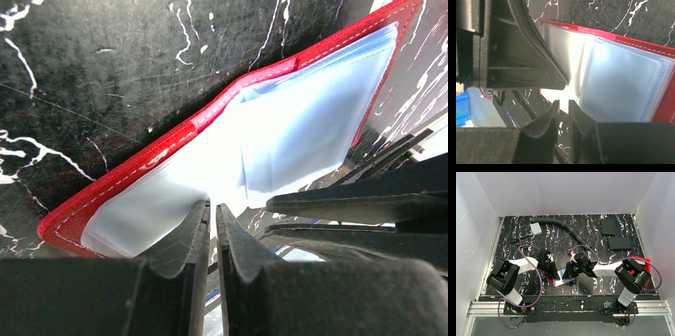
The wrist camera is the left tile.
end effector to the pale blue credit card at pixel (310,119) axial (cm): 2
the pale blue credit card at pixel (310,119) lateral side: right
